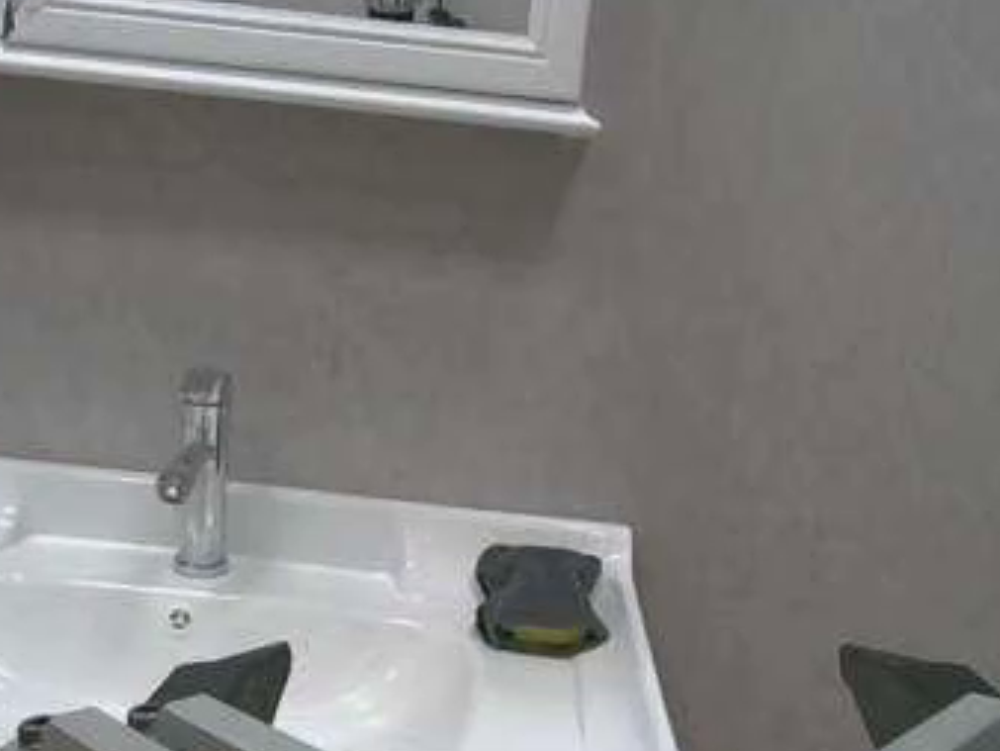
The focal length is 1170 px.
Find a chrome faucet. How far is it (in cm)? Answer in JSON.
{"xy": [191, 482], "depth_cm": 95.2}
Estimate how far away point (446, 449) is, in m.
1.10
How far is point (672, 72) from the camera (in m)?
1.01
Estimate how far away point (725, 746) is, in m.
1.14
